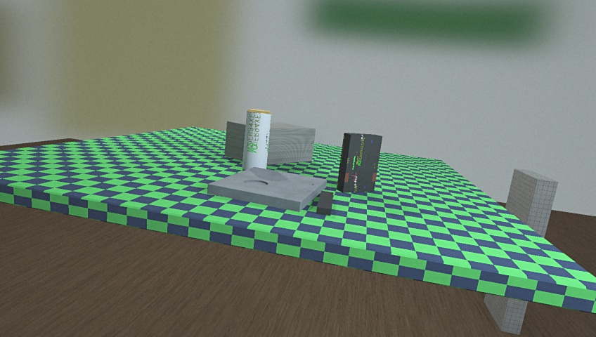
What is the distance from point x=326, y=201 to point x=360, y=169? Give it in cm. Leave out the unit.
15
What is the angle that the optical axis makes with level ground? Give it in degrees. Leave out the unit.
11
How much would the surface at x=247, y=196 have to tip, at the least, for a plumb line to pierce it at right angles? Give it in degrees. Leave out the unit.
89
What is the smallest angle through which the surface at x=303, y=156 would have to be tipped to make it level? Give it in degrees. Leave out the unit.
90
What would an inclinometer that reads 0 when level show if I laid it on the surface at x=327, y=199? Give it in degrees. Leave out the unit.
0
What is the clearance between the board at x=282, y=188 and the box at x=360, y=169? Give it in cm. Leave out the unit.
2
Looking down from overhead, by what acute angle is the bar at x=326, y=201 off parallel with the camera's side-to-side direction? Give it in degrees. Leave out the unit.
83
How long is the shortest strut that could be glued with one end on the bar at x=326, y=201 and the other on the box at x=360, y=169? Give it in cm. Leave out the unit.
5
